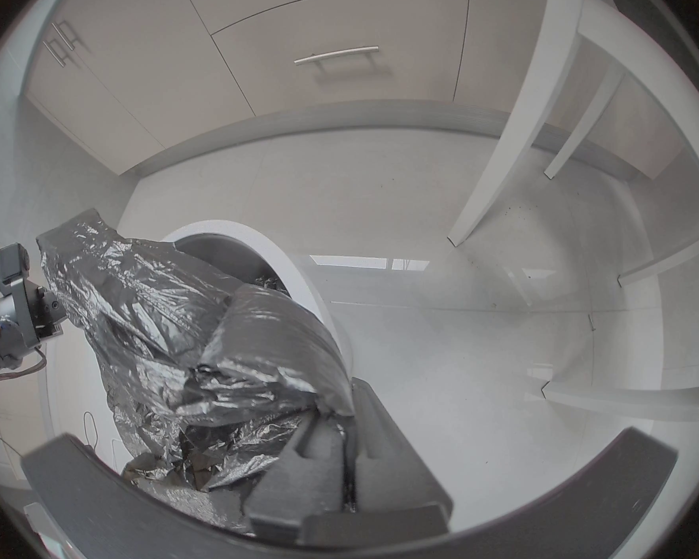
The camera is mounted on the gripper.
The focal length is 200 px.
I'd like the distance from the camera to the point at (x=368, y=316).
The estimated depth of the point at (x=368, y=316) from the camera is 34.1 centimetres.
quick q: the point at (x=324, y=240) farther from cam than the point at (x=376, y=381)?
yes
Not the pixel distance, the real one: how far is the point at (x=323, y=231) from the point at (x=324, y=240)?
Measured point to point, the point at (x=323, y=231) and the point at (x=324, y=240) are 2.0 centimetres apart.
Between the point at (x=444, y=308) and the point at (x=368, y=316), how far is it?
The distance from the point at (x=368, y=316) to the point at (x=444, y=308) is 13.1 centimetres.
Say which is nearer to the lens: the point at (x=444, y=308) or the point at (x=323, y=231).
Comparing the point at (x=444, y=308) and the point at (x=323, y=231), the smaller distance from the camera belongs to the point at (x=444, y=308).
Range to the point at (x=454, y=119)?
From where the picture was taken, the point at (x=454, y=119) is about 37.9 centimetres away.
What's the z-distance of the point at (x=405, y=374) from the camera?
In camera coordinates, the point at (x=405, y=374) has a depth of 31.0 centimetres.
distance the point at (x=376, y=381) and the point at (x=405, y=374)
The vector from the point at (x=376, y=381) to the point at (x=405, y=374) has a length of 4.8 centimetres.
